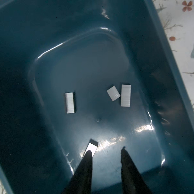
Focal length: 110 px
L/R of the teal tray at (7, 50) w.r.t. gripper:
Left
end effector to the teal tray at (7, 50) axial:
5.7 centimetres
